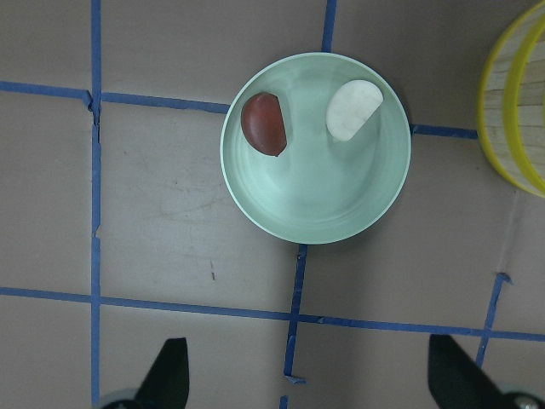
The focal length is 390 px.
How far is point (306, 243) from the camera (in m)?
0.433
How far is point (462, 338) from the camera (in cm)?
49.3
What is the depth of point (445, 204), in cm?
45.4
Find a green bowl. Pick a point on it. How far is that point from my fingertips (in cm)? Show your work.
Where the fingertips would meet: pixel (305, 347), depth ≈ 16.0 cm
Green bowl: pixel (318, 193), depth ≈ 44.6 cm
Forward = object depth - fingertip depth = 44.6 - 16.0 = 28.6 cm
Right of the fingertips ≈ 3.7 cm
Down from the fingertips ≈ -7.1 cm
Total distance = √(forward² + right² + down²) = √(28.6² + 3.7² + (-7.1)²) = 29.7 cm
